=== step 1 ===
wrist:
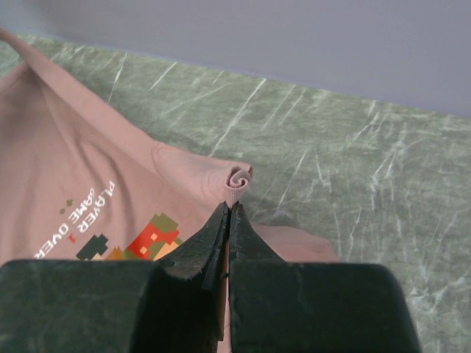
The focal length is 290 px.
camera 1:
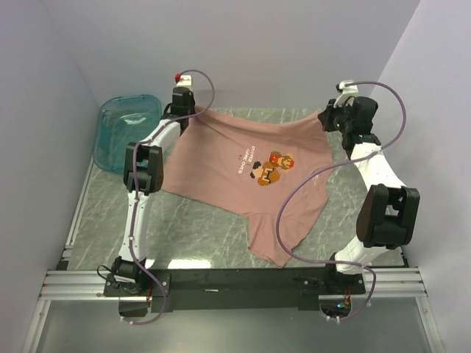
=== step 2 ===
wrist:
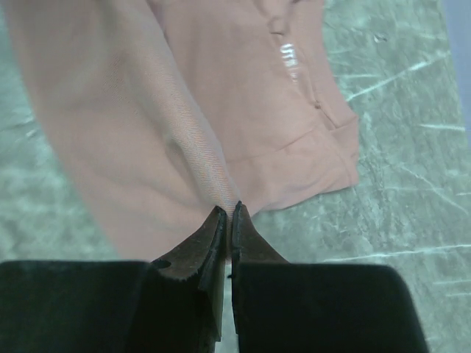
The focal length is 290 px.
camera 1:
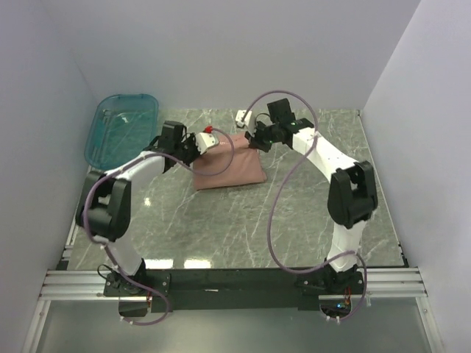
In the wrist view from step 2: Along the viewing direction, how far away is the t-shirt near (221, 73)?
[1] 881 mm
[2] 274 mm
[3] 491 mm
2
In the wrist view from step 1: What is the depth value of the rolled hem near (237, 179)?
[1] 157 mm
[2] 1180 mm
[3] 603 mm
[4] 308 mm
1
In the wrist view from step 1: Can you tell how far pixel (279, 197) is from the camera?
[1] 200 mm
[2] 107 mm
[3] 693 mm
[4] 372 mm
4
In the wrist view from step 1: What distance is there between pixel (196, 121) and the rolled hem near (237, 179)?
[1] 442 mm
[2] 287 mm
2
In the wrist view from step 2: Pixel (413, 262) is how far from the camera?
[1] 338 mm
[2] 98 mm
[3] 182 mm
1
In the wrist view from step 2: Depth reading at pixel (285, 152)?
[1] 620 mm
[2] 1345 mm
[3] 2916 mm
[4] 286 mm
4
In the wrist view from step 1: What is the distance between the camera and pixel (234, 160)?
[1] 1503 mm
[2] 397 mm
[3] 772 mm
2
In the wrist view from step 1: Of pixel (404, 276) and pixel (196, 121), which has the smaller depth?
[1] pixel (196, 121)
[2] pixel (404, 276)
2
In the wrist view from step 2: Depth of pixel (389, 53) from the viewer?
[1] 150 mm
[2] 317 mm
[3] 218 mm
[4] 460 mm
2
